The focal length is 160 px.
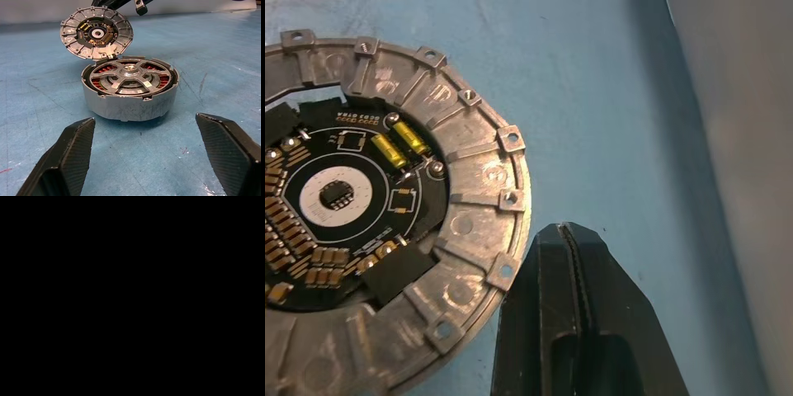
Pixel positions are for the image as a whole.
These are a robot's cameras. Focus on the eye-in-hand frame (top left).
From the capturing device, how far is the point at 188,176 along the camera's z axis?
0.111m

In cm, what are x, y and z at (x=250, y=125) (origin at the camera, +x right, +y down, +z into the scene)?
(11.3, 2.5, 15.1)

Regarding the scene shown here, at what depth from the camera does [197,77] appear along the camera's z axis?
0.726 feet

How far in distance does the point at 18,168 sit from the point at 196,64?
259 mm

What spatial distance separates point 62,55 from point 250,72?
0.984 feet

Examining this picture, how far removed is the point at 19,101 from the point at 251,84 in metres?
0.284

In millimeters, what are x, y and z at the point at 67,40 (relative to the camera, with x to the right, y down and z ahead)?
(-77, -71, 194)

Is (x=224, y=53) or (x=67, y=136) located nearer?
(x=67, y=136)

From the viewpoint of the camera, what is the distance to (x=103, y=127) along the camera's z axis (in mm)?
145

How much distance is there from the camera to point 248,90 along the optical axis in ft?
0.651

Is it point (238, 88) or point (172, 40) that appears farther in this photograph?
point (172, 40)

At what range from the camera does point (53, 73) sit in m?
0.227

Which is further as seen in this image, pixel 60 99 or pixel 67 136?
pixel 60 99

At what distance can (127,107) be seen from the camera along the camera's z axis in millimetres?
133

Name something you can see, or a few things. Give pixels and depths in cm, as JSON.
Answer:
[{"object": "housing", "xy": [126, 108], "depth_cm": 13.4}, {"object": "silver spoked rotor", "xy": [129, 77], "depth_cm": 15.3}]

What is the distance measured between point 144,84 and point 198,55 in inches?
7.59

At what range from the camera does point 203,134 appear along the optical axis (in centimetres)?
9.9

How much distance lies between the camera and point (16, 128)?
143 mm
